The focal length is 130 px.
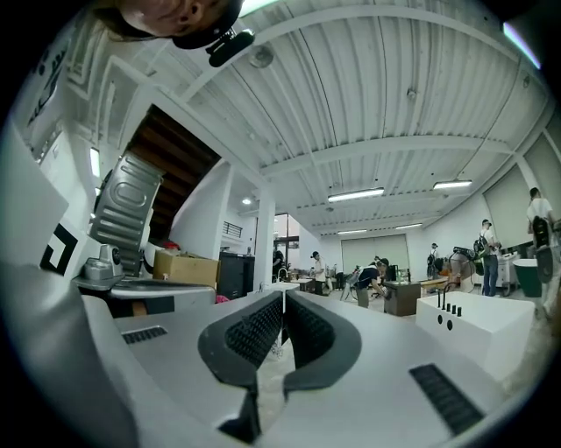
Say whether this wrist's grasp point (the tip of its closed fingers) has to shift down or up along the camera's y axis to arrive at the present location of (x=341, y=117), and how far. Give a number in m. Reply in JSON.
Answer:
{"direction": "up", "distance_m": 1.563}

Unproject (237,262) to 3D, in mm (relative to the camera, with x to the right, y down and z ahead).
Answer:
(-776, 601, 2103)

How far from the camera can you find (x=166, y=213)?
2159 millimetres

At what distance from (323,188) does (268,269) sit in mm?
2032

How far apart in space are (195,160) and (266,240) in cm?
184.1

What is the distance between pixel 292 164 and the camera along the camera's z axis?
7.188ft

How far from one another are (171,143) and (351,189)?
12.145ft

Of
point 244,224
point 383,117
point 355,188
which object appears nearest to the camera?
point 383,117

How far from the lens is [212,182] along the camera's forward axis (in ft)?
6.95

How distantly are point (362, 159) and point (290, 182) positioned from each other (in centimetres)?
157.5

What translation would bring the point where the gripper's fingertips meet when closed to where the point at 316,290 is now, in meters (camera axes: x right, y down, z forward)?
(1.002, 1.889, 3.632)

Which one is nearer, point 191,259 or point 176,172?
point 191,259

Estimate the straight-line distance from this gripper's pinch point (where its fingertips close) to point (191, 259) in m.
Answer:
1.40

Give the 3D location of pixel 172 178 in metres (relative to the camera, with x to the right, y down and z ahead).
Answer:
(-1.955, -0.841, 1.857)

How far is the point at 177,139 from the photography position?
1478 mm

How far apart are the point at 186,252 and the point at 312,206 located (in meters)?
3.38

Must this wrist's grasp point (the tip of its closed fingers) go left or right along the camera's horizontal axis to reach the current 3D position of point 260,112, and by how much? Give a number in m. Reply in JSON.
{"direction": "left", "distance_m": 0.306}

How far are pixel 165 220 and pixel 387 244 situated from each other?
7250 mm

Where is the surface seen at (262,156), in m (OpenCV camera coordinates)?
(-0.386, -1.263, 2.228)

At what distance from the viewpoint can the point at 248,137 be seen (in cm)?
186.0

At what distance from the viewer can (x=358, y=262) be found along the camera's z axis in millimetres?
4855

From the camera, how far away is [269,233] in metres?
2.45

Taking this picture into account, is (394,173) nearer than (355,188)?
Yes

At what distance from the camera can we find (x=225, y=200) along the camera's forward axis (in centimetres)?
187.7

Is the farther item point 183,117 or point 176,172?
point 176,172

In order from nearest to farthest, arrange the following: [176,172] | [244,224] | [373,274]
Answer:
[176,172], [373,274], [244,224]

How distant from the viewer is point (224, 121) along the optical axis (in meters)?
1.55
